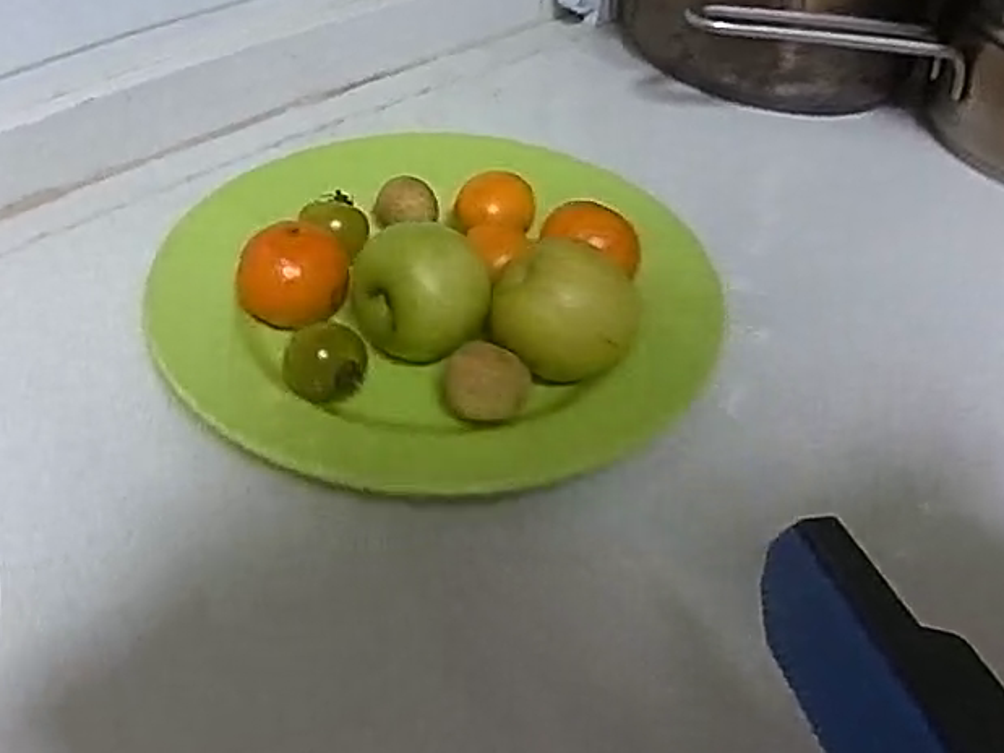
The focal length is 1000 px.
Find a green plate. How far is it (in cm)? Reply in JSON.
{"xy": [393, 438], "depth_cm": 31.8}
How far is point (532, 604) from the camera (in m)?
0.28
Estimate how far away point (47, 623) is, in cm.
27.1
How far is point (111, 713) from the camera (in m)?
0.25
